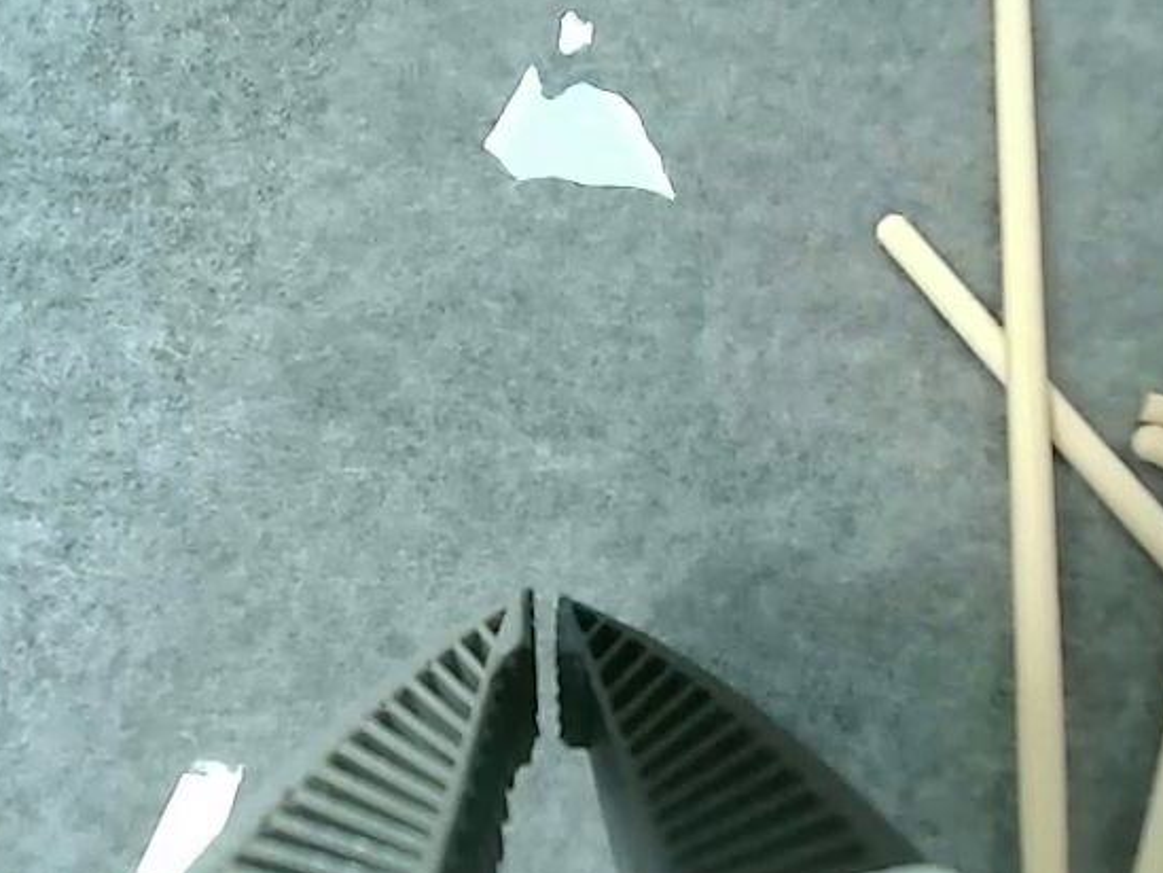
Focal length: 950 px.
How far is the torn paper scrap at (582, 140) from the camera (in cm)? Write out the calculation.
Real span ≈ 1.7 cm
Edges: (577, 182), (589, 85)
Apparent span = √((589 - 577)² + (182 - 85)²) = 98 px
Depth = focal length × real span / apparent span = 950 × 1.7 / 98 = 16.5 cm
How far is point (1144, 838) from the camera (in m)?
0.126
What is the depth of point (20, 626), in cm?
16.3
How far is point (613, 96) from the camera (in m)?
0.162
